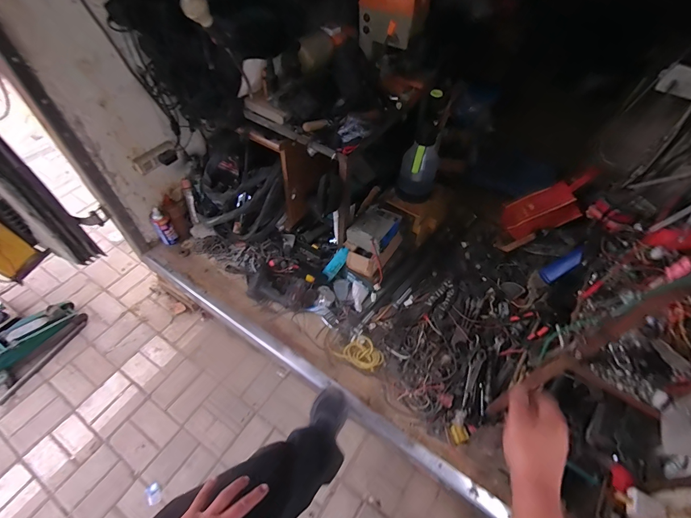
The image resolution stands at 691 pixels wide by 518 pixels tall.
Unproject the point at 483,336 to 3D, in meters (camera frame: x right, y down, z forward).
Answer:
(0.460, 0.259, 1.132)

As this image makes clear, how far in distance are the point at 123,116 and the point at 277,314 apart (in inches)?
31.46

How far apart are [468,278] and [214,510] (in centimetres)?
109.7

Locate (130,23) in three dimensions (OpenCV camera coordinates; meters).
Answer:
(-0.585, -0.641, 0.914)

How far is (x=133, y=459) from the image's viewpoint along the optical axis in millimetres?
1157

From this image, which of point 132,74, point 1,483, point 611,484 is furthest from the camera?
point 1,483

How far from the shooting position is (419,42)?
1.266 meters

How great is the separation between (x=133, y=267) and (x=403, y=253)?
51.07 inches

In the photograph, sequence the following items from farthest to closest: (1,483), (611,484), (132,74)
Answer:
1. (1,483)
2. (132,74)
3. (611,484)

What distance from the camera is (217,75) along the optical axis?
92.9cm

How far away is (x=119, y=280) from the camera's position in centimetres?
157.3

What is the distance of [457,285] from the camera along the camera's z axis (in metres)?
1.260

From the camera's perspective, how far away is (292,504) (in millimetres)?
572

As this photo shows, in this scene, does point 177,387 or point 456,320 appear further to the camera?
point 177,387

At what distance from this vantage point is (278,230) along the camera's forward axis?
134.8 cm

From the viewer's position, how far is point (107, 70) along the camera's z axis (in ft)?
3.072

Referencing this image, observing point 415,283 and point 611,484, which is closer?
point 611,484

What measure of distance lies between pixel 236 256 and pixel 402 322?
694mm

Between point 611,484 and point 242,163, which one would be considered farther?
point 242,163

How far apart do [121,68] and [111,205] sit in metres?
0.459

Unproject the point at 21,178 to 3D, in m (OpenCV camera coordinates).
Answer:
(-0.997, -0.246, 1.013)

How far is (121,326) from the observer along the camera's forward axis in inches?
57.58

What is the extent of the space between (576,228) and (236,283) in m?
1.296
